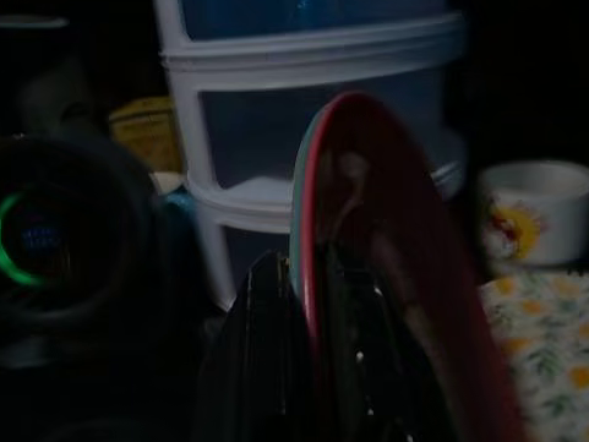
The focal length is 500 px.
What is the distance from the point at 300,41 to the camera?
1.057 feet

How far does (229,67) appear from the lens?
0.339 metres

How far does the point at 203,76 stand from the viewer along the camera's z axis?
0.350m

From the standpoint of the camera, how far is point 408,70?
34.8 centimetres

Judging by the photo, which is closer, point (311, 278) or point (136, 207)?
point (311, 278)

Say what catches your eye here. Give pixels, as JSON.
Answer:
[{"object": "green glowing ring", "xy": [34, 238]}]

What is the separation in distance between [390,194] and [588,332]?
9.66 inches

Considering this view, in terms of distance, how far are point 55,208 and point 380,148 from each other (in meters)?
0.285

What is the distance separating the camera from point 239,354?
0.237 feet

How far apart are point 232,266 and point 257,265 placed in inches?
12.44

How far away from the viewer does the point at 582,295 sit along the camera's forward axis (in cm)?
38.8

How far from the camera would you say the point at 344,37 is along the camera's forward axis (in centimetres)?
32.2

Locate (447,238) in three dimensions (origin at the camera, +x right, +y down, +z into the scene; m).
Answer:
(0.068, 0.007, 0.227)

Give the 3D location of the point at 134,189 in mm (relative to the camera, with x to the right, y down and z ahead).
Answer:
(-121, -24, 369)

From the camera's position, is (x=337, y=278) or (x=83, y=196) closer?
(x=337, y=278)

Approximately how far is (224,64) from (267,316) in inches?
11.47

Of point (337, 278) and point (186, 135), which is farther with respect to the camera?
point (186, 135)

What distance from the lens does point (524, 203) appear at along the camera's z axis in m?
0.398
